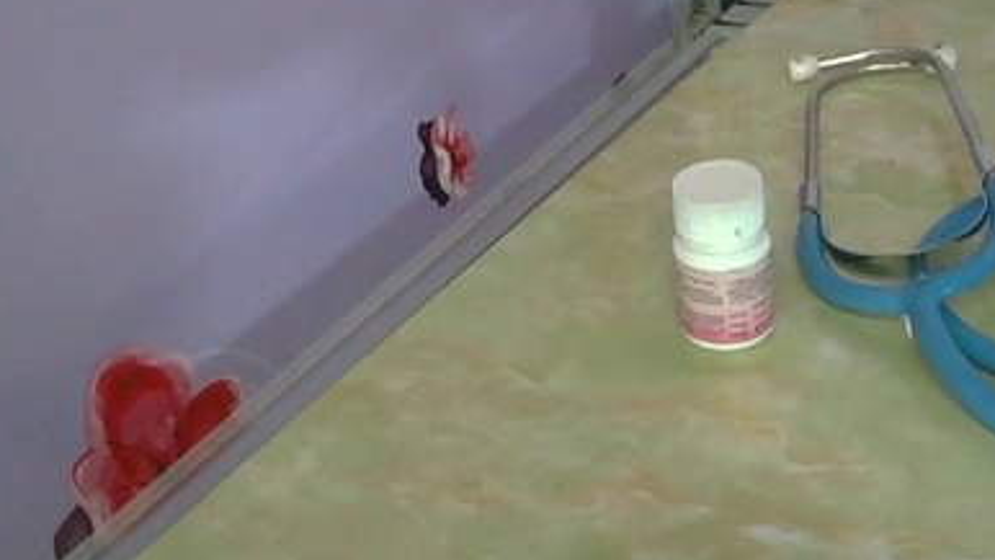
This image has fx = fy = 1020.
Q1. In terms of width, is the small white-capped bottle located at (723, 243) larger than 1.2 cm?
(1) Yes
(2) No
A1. 1

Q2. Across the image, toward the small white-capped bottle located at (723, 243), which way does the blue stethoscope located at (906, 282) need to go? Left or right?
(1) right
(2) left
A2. 2

